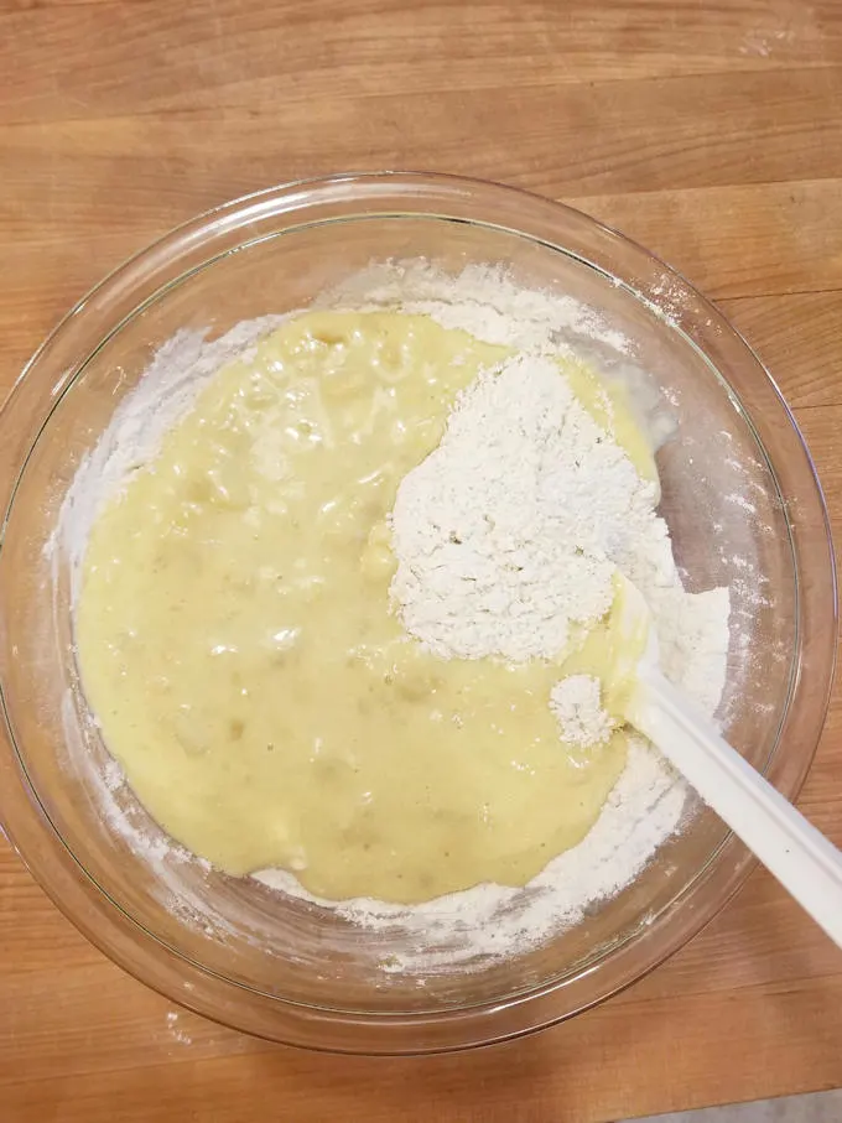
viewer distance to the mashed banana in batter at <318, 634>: 42.7 cm.
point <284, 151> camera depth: 43.7 cm.
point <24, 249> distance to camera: 43.3 cm.
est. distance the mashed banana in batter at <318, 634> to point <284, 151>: 15.9 cm.
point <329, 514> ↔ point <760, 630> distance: 14.6 cm.
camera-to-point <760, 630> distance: 43.5 cm.
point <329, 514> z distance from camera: 43.1 cm.
